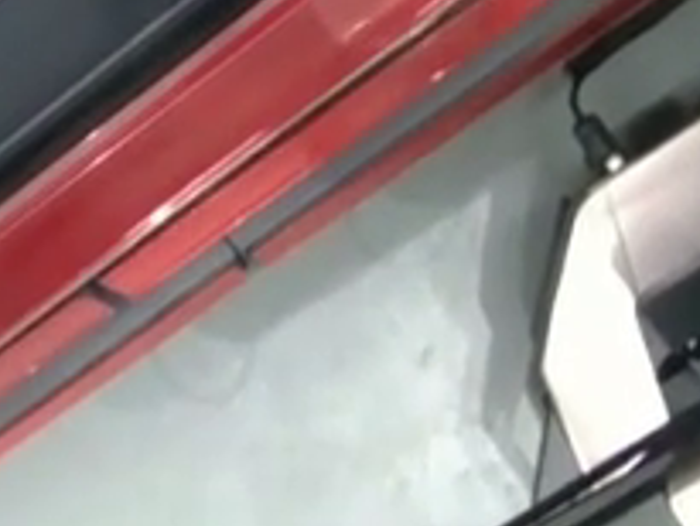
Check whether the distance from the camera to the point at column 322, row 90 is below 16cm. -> no
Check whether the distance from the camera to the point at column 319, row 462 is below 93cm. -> no
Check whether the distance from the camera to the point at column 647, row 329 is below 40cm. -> no
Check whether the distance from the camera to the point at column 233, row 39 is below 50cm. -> yes
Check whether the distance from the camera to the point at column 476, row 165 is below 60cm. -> no
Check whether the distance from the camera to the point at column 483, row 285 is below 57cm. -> no
